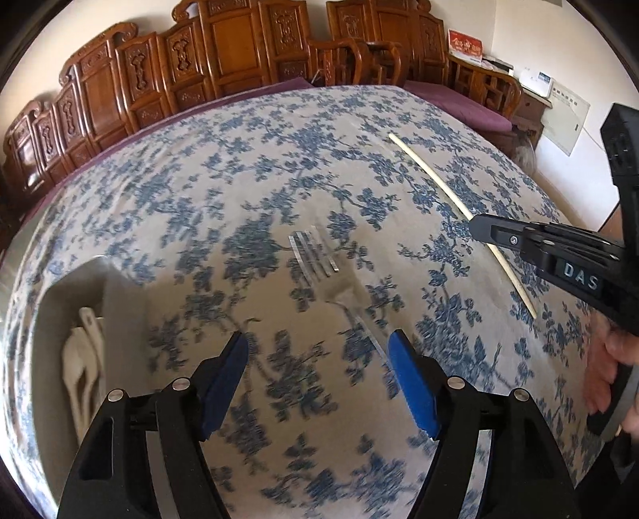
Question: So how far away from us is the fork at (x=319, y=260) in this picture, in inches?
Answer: 7.4

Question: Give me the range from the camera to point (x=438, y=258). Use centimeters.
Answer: 18.6

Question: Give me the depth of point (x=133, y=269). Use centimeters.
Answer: 19.1

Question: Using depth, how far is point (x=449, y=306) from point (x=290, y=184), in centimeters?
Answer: 18.9

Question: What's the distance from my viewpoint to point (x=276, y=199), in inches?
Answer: 9.1

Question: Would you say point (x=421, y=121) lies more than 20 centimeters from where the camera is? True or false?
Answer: true

